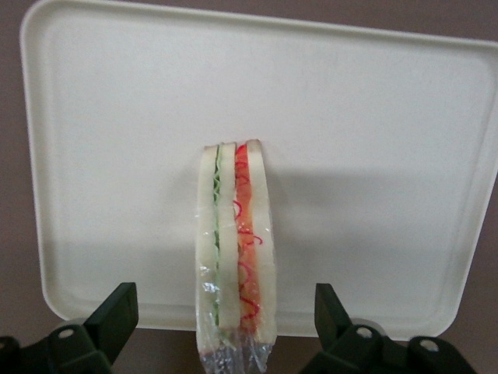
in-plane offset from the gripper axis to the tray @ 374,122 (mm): 114 right, 93 up
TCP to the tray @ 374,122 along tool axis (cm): 9.9
